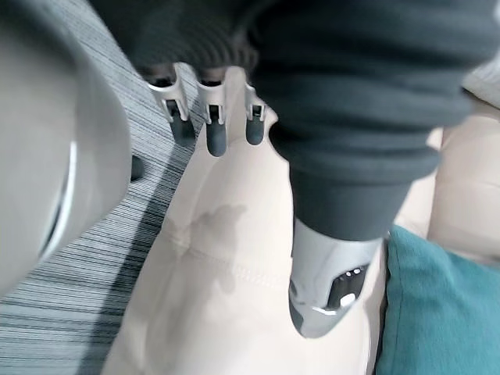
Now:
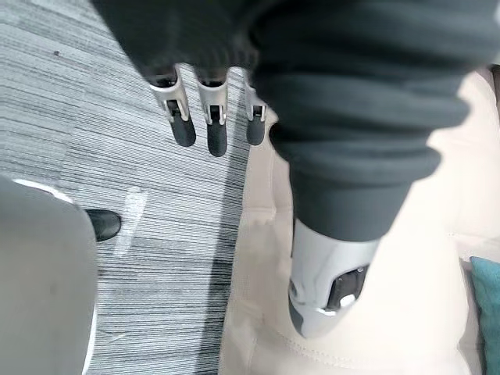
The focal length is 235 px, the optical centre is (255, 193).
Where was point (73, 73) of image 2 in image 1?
out of view
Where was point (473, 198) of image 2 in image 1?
hidden
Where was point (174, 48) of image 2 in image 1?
on the gripper
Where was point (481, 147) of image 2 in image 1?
hidden
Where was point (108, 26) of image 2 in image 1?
on the gripper
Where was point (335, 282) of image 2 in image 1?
on the gripper
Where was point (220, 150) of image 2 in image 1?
on the gripper
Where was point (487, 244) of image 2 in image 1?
[407, 223]
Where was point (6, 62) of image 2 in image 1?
out of view
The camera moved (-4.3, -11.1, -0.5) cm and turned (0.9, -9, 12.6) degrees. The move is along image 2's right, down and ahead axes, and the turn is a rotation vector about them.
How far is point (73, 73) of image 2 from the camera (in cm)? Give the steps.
In image 1: out of view, so can't triangulate
Depth by eye ≈ 50.6 cm
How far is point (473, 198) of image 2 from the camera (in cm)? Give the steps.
In image 1: hidden, so can't triangulate
Depth by eye ≈ 46.1 cm
